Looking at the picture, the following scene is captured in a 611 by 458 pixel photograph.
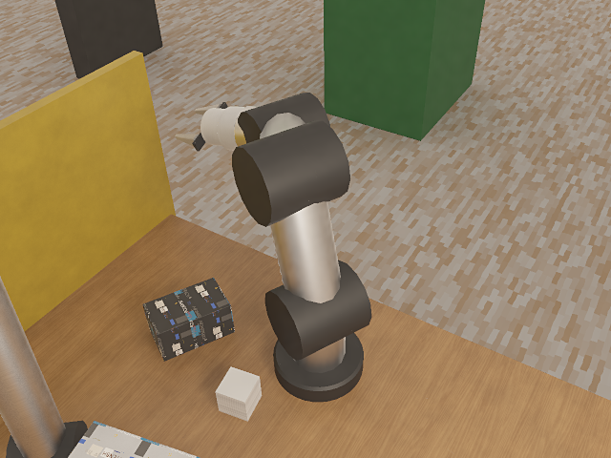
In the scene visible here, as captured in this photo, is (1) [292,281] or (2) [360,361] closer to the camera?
(1) [292,281]

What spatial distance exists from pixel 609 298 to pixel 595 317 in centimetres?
11.0

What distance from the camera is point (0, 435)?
2.883 ft

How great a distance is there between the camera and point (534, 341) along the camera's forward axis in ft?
6.216

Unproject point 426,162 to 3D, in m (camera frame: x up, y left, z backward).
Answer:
(0.281, -0.512, -2.637)

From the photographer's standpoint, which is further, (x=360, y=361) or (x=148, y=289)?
(x=148, y=289)

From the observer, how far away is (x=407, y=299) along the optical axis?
2.040 m

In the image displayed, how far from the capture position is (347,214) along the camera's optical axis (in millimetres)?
2385

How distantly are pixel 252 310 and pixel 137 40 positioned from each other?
9.101 feet

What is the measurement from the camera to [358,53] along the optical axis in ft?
8.793

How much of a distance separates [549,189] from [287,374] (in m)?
1.895

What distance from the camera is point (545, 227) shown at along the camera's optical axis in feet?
7.536

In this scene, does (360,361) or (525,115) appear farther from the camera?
(525,115)

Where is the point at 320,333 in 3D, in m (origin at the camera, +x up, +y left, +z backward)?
(-0.138, -0.020, -0.823)

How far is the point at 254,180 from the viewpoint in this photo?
0.745m

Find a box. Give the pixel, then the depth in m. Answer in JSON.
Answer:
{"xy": [189, 318], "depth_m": 0.952}

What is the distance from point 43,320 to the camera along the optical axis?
3.423 feet

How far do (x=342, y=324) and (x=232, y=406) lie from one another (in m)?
0.199
